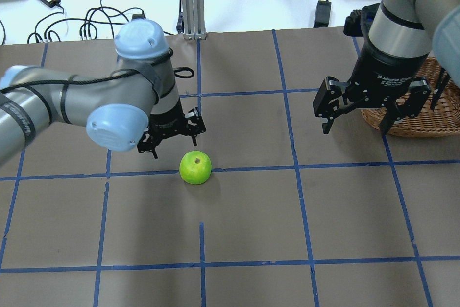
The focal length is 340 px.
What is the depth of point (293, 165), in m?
0.873
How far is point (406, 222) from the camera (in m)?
0.801
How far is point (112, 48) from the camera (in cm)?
108.1
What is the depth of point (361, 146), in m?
0.886
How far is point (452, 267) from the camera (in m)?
0.753
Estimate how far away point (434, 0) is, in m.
0.296
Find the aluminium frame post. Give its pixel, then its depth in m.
(193, 11), 0.971 m
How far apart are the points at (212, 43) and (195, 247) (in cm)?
63.1
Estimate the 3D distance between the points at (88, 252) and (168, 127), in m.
0.376
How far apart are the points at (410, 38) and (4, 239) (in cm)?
89.4
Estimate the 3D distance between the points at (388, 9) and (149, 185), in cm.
62.8
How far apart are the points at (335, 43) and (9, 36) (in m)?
1.119
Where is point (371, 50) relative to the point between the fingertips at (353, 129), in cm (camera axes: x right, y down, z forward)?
-4.0, -8.2, -13.5
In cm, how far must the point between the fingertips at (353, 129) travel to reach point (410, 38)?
20.5
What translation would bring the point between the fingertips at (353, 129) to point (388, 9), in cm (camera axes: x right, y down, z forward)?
-5.1, -10.6, -19.1
